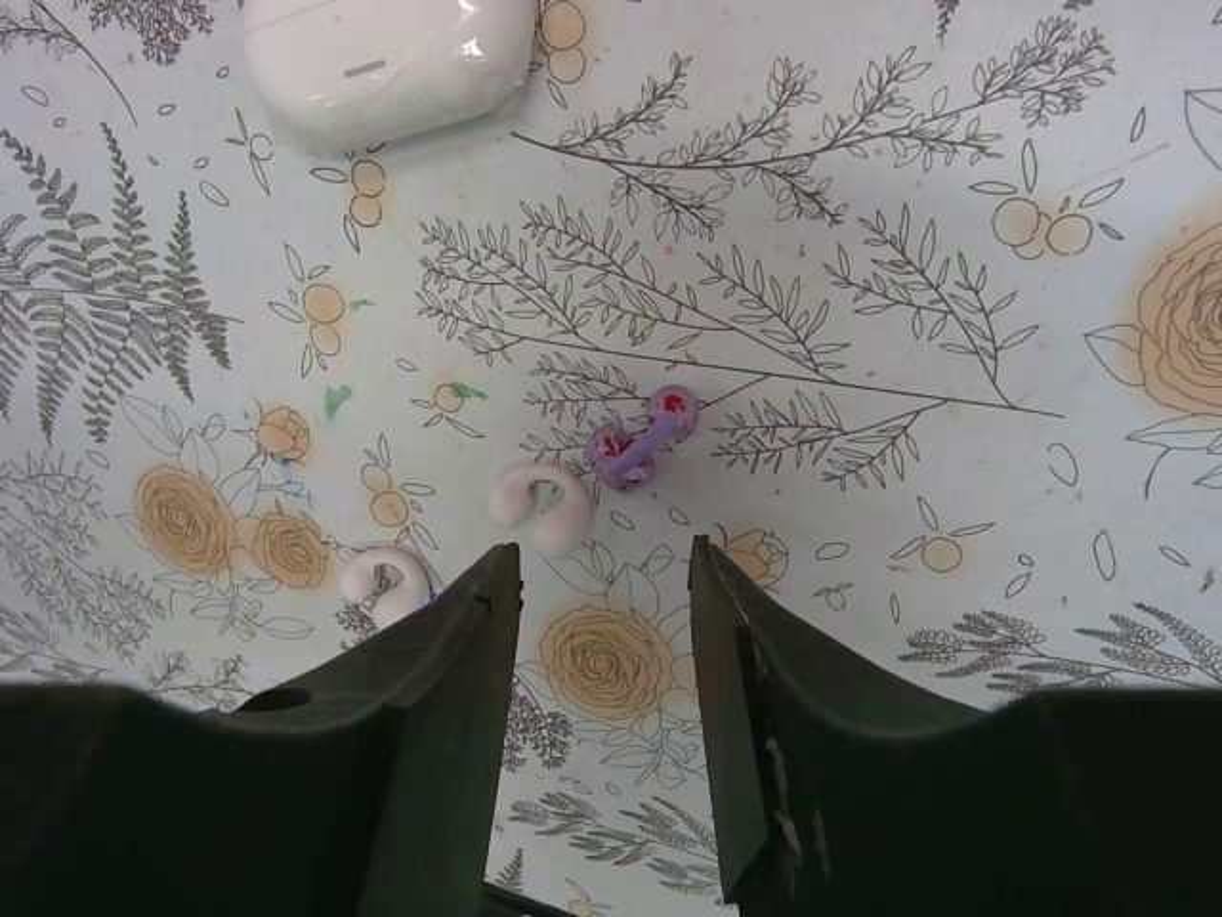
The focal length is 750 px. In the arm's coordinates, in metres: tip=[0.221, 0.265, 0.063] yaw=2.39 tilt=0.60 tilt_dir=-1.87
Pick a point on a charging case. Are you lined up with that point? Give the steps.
Charging case: pixel (354, 75)
Spot straight below the gripper: (662, 480)
Error right in the picture ~ -0.061 m
Error up in the picture ~ 0.093 m
Picture right, in the arm's axes = (cos(yaw), sin(yaw)) = (cos(2.39), sin(2.39)) = (-0.731, 0.683)
Picture up, in the arm's axes = (-sin(yaw), cos(yaw)) = (-0.683, -0.731)
Move = error right * picture right + error up * picture up = -0.061 * (-0.731, 0.683) + 0.093 * (-0.683, -0.731) = (-0.019, -0.110) m
Target = tip + move = (0.221, 0.265) + (-0.019, -0.110) = (0.202, 0.155) m
Length of the move = sqrt((-0.019)**2 + (-0.110)**2) = 0.112 m
Lined up (within 0.02 m)? 0.112 >= 0.02, so no
